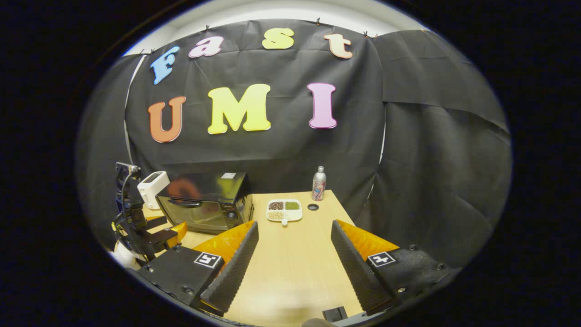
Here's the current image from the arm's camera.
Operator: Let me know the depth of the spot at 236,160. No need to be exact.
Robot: 787 mm
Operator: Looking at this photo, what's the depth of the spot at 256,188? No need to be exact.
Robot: 858 mm
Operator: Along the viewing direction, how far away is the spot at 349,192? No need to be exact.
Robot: 934 mm
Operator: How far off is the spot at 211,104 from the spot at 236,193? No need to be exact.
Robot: 589 mm
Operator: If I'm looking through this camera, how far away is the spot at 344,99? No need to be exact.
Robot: 738 mm
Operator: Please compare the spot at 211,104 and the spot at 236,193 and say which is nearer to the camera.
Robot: the spot at 236,193
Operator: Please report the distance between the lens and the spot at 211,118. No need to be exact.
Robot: 686 mm
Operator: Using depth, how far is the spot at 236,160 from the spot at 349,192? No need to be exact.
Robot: 763 mm
